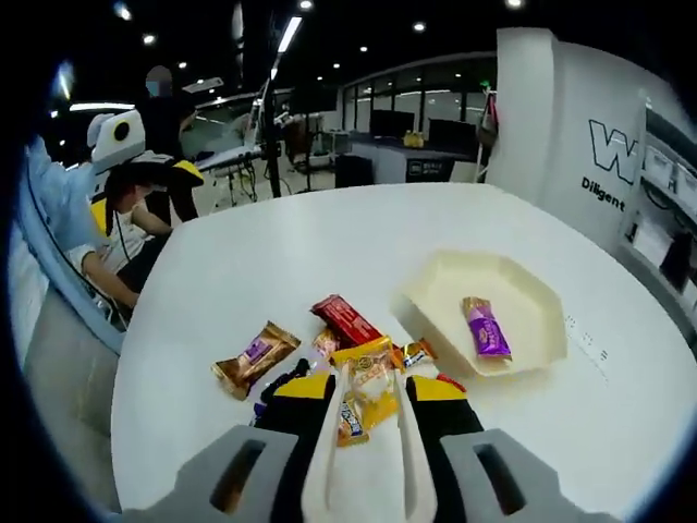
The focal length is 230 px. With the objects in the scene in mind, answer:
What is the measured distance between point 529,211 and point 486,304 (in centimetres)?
64.6

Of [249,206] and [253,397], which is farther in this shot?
[249,206]

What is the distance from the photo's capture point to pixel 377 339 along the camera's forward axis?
0.203 metres

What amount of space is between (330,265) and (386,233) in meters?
0.138

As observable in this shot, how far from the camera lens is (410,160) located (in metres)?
1.955

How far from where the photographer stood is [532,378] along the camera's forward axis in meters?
0.174

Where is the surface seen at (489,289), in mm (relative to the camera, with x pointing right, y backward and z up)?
(179, -286, -23)

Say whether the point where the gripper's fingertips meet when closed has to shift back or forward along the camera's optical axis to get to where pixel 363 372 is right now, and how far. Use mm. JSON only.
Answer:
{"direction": "forward", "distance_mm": 45}

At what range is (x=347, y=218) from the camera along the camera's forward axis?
18.38 inches

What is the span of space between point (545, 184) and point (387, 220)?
7.527 ft

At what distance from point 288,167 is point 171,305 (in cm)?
434.9

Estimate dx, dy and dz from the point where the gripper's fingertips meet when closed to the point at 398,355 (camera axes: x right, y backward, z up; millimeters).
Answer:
(22, -66, -18)

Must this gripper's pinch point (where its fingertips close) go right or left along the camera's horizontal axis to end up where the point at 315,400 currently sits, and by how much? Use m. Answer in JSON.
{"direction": "left", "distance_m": 0.029}

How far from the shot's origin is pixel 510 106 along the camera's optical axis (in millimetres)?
1535

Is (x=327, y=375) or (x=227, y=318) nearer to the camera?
(x=327, y=375)

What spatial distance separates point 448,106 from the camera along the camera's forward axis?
2.931 meters

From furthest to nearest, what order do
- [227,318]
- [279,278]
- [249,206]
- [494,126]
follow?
[494,126]
[249,206]
[279,278]
[227,318]

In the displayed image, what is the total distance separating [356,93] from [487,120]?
4.268 m

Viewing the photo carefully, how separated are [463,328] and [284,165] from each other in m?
4.440

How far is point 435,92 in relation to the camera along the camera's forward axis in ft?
9.889

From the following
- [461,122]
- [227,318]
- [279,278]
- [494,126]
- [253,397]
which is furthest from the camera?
[461,122]

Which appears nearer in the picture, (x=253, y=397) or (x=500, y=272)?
(x=253, y=397)

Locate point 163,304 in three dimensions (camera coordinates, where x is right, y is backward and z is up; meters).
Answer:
(-0.289, -0.244, -0.046)

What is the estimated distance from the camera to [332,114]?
14.819 ft

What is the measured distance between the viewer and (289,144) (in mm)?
3725

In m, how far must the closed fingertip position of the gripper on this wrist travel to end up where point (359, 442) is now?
0.076

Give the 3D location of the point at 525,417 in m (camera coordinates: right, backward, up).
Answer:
(0.154, -0.141, -0.135)
